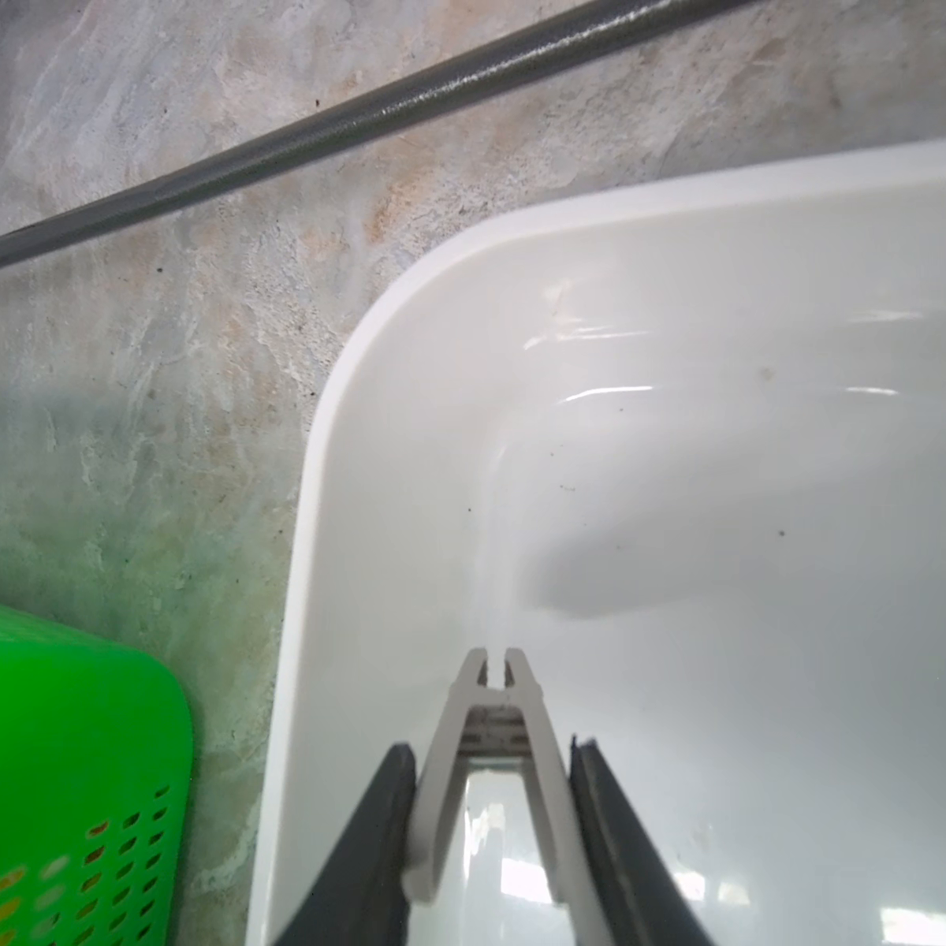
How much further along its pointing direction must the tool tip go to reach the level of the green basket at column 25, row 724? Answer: 0.04 metres
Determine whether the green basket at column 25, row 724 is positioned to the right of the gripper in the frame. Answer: No
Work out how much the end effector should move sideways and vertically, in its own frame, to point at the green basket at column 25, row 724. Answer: 0.13 metres to the left, then 0.03 metres down
